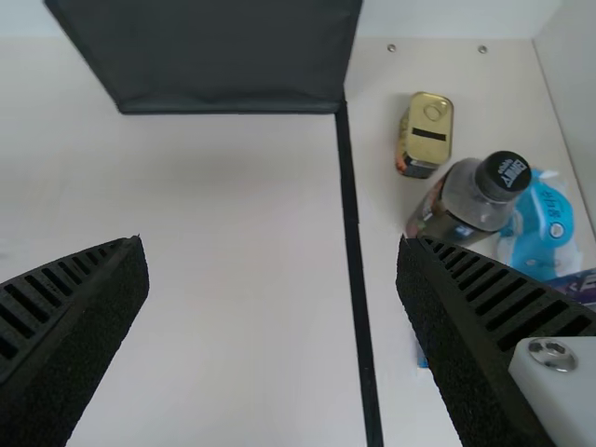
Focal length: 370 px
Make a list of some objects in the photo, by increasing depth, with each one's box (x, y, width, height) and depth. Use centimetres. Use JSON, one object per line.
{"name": "clear plastic bottle", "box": [406, 151, 126, 95], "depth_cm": 32.3}
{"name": "blue plastic package", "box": [496, 169, 86, 112], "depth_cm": 40.1}
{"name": "blue plastic package", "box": [416, 343, 12, 26], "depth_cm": 40.1}
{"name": "gold tin can", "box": [396, 92, 58, 87], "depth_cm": 44.5}

